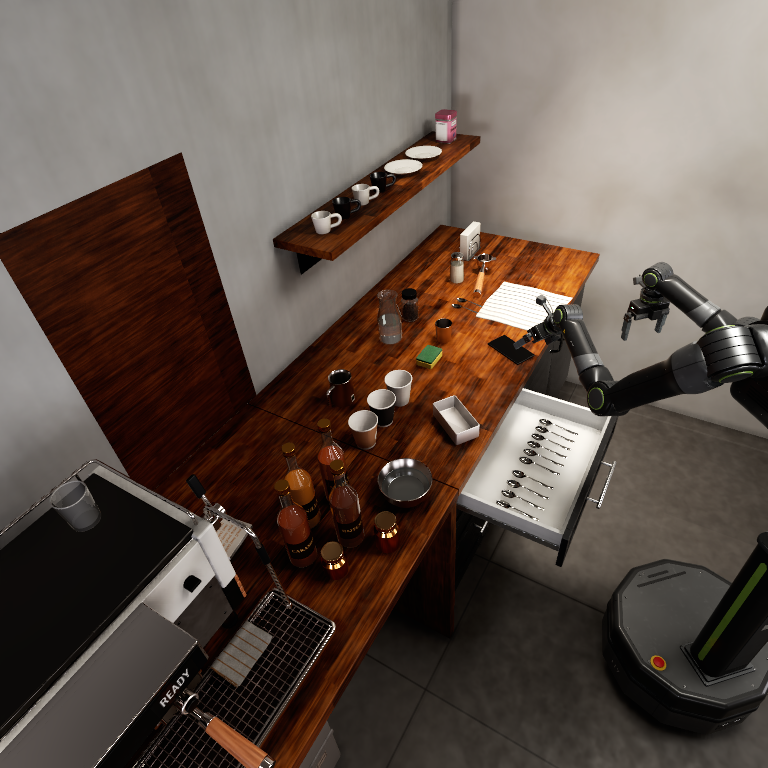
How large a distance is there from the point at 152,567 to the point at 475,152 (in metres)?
2.391

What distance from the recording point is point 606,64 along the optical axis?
2190mm

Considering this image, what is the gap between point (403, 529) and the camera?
150.9cm

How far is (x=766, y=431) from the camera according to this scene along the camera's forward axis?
2777 mm

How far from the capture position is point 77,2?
43.77 inches

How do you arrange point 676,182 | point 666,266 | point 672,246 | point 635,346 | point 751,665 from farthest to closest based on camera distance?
point 635,346 → point 672,246 → point 676,182 → point 751,665 → point 666,266

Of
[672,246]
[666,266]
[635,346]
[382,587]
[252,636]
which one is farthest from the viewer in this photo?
[635,346]

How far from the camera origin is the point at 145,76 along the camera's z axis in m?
1.279

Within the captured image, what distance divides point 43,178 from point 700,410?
300.8 centimetres

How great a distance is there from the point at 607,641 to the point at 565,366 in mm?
1368

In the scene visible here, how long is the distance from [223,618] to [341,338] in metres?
1.209

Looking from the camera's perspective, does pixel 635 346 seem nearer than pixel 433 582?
No

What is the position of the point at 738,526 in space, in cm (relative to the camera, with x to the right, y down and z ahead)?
(157.2, 63.2, 243.9)

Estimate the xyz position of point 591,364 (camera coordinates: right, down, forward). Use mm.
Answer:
(565, -53, 1498)

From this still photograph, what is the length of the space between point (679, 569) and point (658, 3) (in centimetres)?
207.0

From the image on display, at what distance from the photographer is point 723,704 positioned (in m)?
1.698

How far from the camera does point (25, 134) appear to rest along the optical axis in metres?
1.100

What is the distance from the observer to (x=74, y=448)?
4.607 feet

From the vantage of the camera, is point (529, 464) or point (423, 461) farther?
point (529, 464)

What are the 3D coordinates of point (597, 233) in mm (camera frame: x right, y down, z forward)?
(1016, -716, 2617)

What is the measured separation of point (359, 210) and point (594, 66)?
1185 mm

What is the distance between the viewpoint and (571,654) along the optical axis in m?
2.087
